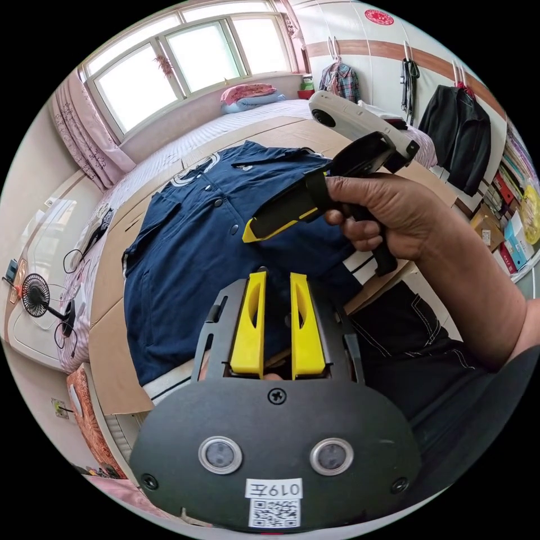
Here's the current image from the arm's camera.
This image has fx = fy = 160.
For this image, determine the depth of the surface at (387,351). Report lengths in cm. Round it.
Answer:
Approximately 22 centimeters.
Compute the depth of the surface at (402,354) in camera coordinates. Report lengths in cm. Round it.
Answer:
Roughly 21 centimeters.
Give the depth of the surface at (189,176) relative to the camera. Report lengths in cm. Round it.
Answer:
I'd say 57 centimeters.
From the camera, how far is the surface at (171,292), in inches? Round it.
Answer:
Estimated at 12 inches.
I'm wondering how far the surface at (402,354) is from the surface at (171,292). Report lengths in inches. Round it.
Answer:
About 19 inches, straight-line.
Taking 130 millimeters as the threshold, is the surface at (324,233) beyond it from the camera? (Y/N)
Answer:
Y
